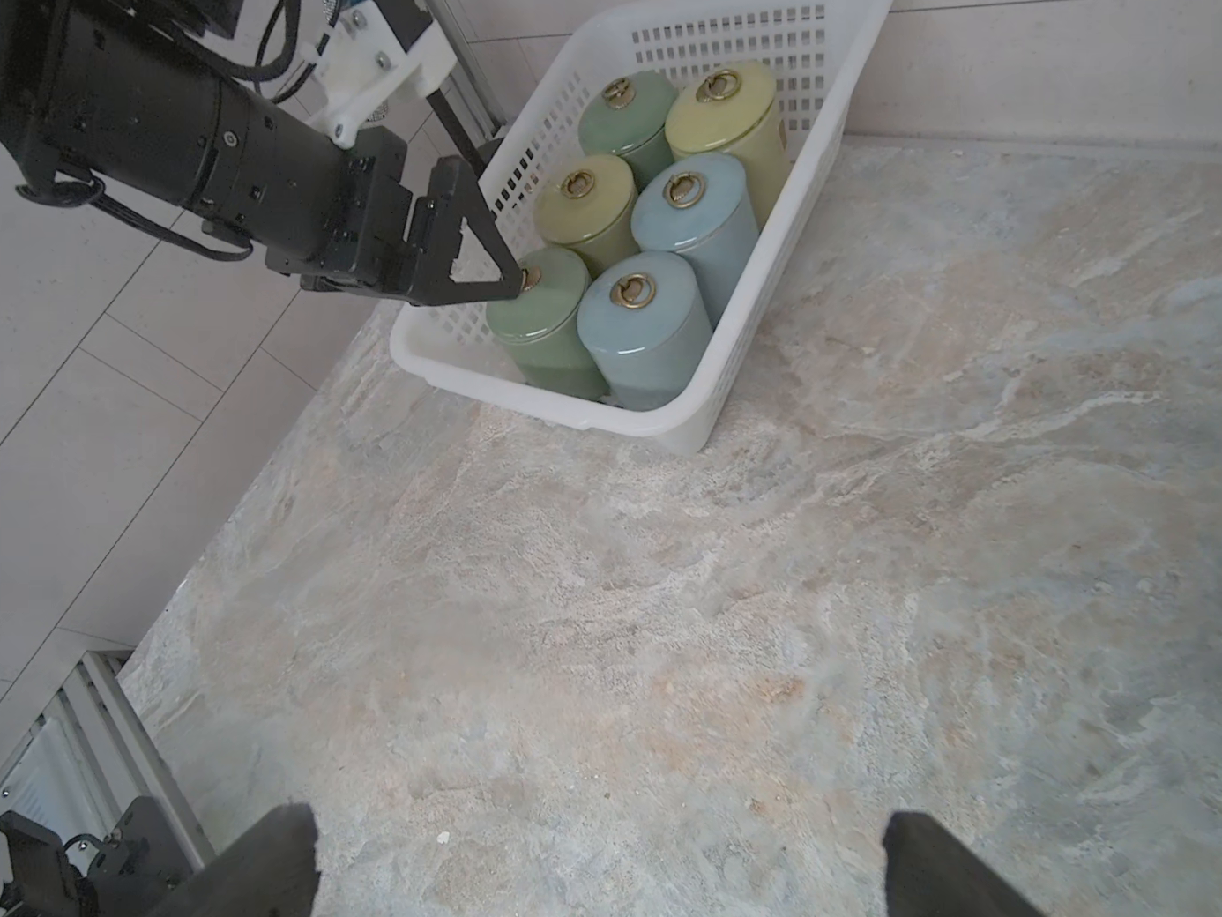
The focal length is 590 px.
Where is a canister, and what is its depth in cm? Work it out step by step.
Location: (642, 319)
Edge pixels: (595, 360), (701, 298)
Size in the image = sqrt((701 - 595)^2 + (360 - 298)^2) = 123 px
Real size ≈ 7.6 cm
Distance = focal length * real size / size in the image = 590 * 7.6 / 123 = 36.5 cm
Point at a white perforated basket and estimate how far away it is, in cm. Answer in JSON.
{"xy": [807, 26], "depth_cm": 45.1}
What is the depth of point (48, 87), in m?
0.23
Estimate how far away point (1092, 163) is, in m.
0.40
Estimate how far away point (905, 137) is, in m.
0.47
